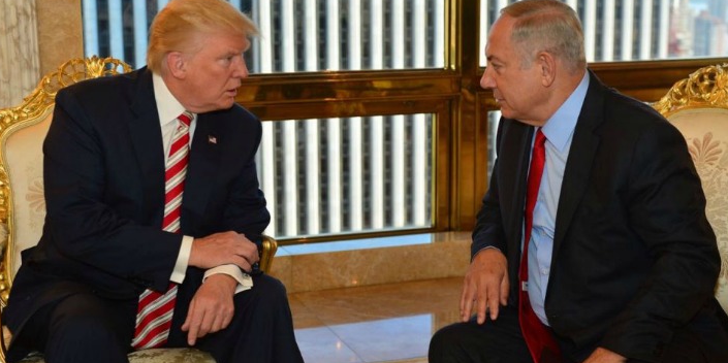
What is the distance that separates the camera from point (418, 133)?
512 centimetres

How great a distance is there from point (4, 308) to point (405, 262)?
2.38 meters

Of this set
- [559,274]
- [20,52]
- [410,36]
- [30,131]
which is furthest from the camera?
[410,36]

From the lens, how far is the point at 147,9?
4639 mm

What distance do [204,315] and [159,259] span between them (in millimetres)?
191

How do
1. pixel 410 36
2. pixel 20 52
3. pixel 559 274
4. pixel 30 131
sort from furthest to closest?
pixel 410 36
pixel 20 52
pixel 30 131
pixel 559 274

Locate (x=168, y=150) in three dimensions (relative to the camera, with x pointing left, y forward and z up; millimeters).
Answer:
(521, 2889, 84)

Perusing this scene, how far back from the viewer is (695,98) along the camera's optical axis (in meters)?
3.03

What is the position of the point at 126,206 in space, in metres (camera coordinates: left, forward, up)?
(0.62, 2.84, -0.07)

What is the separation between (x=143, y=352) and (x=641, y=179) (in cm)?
130

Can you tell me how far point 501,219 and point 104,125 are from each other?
1091mm

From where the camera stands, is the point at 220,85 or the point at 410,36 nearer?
the point at 220,85

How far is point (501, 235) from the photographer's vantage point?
294 cm

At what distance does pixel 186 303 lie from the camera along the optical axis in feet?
9.47

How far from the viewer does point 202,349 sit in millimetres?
2821

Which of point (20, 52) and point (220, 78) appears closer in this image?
point (220, 78)

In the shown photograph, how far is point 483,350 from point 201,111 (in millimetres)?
982

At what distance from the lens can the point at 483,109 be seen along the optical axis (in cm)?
508

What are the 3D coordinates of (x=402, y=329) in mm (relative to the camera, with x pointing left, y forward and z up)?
(-154, 4371, -599)

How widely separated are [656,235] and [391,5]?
2.71 metres

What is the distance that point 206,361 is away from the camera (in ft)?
8.92

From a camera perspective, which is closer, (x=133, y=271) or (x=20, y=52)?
(x=133, y=271)

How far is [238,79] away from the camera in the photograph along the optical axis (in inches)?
113
